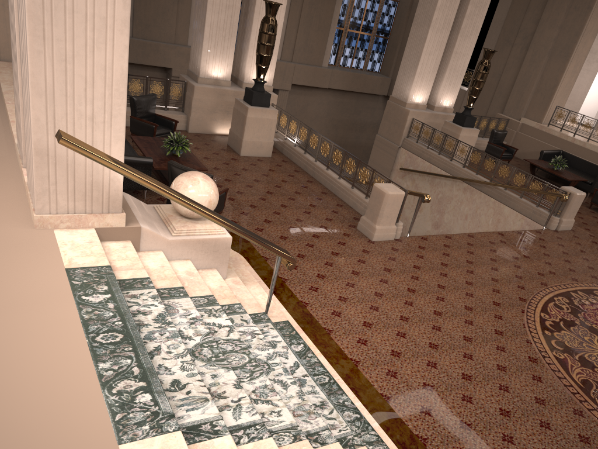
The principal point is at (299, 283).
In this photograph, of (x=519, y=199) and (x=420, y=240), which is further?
(x=519, y=199)

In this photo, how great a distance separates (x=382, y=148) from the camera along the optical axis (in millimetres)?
14457

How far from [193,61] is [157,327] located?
8865 millimetres

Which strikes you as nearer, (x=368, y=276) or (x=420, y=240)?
(x=368, y=276)

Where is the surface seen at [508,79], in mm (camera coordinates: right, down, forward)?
(6721, -6537, 16472)

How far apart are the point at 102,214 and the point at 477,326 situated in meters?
4.58

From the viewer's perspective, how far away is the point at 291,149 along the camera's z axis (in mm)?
10775

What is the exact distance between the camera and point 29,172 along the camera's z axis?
4.45m

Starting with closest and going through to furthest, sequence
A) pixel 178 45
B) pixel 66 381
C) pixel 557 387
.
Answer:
pixel 66 381
pixel 557 387
pixel 178 45

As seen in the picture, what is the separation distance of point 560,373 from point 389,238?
3269mm

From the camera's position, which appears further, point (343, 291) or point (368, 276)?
point (368, 276)

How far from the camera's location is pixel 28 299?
138 inches

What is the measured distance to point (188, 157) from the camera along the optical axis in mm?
8267

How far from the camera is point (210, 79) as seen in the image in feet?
35.5

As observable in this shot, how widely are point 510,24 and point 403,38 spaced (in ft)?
16.3

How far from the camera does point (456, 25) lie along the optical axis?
1335cm

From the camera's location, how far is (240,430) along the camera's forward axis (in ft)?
10.7

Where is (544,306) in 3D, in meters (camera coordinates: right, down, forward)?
(3.53, 0.33, 7.40)

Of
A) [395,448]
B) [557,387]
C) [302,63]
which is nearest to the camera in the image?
[395,448]

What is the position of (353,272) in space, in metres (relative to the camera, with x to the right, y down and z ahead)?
(0.74, -0.15, 7.01)

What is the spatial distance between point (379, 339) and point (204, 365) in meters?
2.58

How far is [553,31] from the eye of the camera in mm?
14948

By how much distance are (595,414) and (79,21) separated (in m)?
5.98
